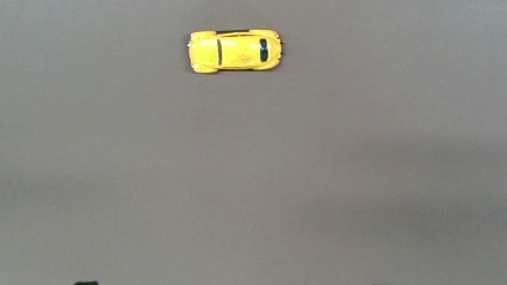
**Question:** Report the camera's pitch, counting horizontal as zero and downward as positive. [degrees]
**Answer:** 77°.

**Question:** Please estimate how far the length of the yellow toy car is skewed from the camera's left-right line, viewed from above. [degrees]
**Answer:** 3°.

